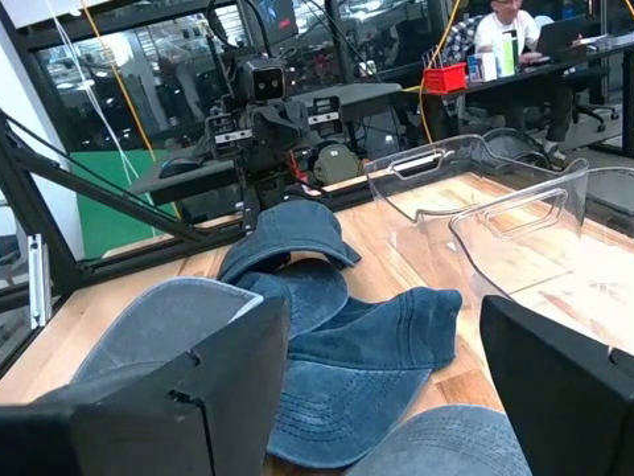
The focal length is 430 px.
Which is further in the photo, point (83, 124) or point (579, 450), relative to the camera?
point (83, 124)

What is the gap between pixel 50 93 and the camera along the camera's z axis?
355.0 cm

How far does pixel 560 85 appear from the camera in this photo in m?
2.867

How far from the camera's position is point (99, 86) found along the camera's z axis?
3.605 m

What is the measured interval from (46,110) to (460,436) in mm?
4197

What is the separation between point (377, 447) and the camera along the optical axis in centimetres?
27.4

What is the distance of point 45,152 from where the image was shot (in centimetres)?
74.5

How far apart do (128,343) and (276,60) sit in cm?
41.0

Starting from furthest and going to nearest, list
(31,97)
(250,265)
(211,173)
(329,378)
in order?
(31,97) > (211,173) > (250,265) > (329,378)

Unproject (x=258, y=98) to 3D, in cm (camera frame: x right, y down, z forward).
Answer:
(-7.7, -18.6, 57.7)

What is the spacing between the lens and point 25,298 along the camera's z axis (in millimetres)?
763

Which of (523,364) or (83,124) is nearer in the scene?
(523,364)

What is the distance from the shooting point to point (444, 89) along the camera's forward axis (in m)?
2.376

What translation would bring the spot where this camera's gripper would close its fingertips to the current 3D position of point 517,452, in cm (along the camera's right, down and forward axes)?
(8.8, 9.7, 11.2)

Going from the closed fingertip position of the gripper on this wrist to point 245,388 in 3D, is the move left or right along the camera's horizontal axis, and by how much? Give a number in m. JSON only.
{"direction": "left", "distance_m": 0.032}

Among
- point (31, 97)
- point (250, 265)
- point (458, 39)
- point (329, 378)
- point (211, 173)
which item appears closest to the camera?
point (329, 378)

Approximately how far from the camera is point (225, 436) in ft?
0.219

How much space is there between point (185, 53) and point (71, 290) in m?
3.286

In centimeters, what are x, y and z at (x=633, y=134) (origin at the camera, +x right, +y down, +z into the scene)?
(230.2, -75.6, 290.6)

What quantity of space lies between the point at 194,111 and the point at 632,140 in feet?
11.260

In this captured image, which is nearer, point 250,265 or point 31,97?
point 250,265

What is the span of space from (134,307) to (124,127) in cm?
374.7

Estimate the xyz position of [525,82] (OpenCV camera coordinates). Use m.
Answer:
(1.314, -0.981, 2.586)

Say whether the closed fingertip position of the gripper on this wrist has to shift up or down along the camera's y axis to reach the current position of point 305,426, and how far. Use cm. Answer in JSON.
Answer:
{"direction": "down", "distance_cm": 10.6}

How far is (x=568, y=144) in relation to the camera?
3358 millimetres

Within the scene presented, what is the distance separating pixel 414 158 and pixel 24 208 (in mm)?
695

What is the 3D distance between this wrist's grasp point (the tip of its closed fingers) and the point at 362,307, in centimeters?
34.0
